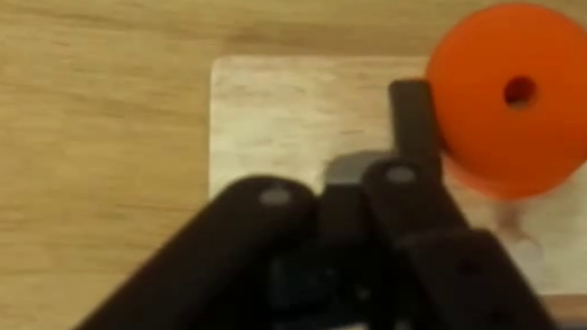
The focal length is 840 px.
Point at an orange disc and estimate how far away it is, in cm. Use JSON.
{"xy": [517, 68], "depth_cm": 16.2}
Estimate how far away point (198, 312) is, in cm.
9.5
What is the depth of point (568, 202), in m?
0.20
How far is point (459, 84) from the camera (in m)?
0.16
